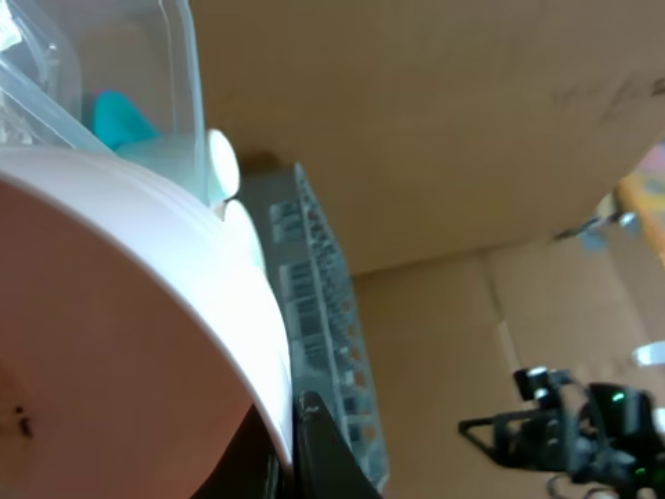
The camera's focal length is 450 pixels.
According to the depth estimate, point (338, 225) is 972 millimetres from the camera.
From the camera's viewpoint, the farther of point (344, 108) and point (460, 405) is point (460, 405).
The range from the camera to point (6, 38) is 216 millimetres.
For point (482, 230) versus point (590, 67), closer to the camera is point (590, 67).
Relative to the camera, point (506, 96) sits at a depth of 687 millimetres.
